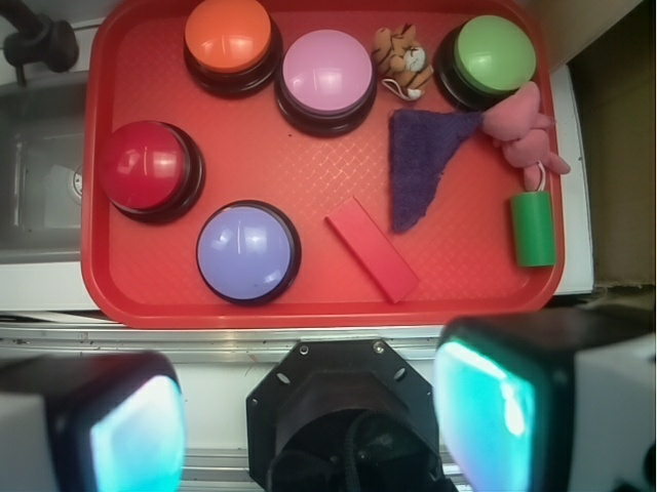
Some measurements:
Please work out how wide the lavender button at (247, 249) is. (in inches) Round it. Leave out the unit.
3
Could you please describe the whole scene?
A red tray seen from above holds several round, domed buttons with dark bases, along with a red block, a piece of dark purple fabric, a green cylinder and small toy-like figures. Part of a grey sink with a dark tap is visible on the left. The gripper's fingers, with glowing blue-green surfaces, are at the bottom of the view.
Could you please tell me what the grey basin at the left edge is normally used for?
A sink is normally used for washing things with water.
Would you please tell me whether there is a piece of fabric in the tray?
Yes, there is.
